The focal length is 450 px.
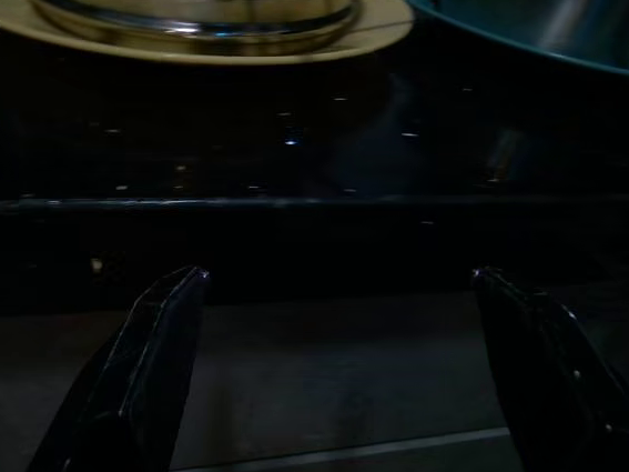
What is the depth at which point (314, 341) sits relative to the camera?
227 millimetres

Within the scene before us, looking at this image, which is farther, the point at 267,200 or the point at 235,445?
the point at 235,445

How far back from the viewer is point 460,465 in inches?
15.30

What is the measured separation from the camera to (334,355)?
241mm

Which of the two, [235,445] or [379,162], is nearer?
[379,162]

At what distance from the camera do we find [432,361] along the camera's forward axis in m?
0.263

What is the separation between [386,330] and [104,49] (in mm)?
176

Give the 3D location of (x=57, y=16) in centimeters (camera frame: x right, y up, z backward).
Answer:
(-10.4, 8.9, -18.0)

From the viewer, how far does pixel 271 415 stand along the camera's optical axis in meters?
0.273

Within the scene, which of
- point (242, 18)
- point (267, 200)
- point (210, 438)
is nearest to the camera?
point (267, 200)

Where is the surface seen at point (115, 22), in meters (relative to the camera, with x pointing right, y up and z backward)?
(-0.078, 0.083, -0.175)

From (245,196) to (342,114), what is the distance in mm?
69

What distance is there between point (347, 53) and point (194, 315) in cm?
13.5

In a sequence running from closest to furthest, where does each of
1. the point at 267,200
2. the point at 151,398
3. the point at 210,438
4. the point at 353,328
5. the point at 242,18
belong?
the point at 151,398 < the point at 267,200 < the point at 242,18 < the point at 353,328 < the point at 210,438

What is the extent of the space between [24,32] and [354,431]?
0.284 m

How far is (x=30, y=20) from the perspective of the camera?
0.590ft

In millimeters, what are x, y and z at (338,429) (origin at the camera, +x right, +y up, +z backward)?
(16, -127, -301)

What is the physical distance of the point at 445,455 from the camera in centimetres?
36.7

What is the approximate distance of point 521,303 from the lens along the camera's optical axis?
88 millimetres

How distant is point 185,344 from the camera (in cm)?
9.1

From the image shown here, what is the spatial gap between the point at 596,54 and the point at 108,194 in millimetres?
263

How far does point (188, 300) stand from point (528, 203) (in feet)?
0.420

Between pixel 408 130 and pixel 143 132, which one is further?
pixel 408 130
